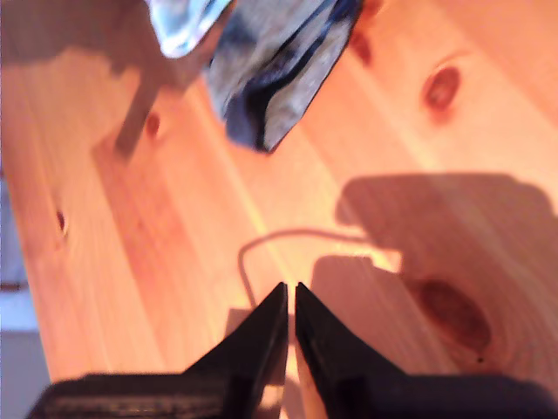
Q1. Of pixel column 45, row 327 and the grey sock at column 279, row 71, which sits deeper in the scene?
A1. pixel column 45, row 327

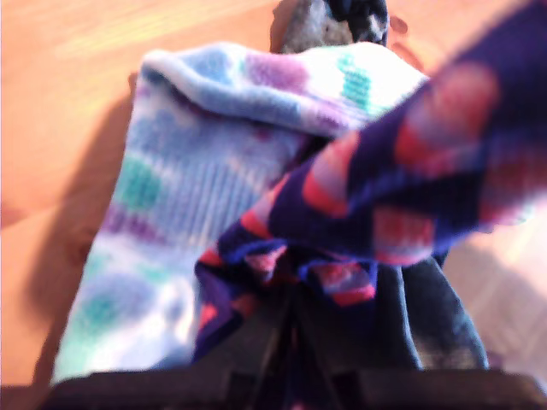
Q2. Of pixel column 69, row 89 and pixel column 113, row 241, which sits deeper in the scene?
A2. pixel column 69, row 89

